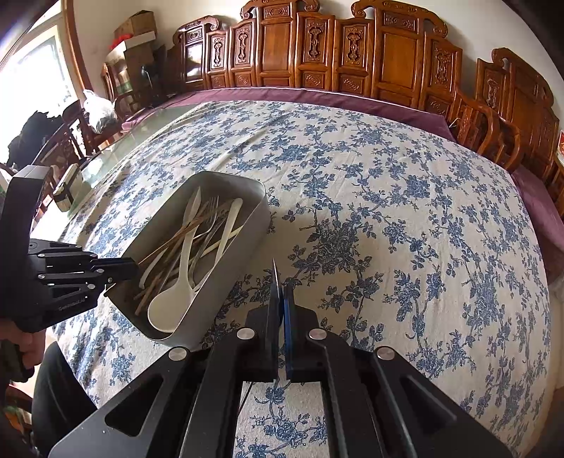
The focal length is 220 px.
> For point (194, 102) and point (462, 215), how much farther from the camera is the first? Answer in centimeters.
82.0cm
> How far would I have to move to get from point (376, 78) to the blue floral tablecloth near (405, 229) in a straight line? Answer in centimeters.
105.2cm
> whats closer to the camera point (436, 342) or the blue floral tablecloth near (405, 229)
point (436, 342)
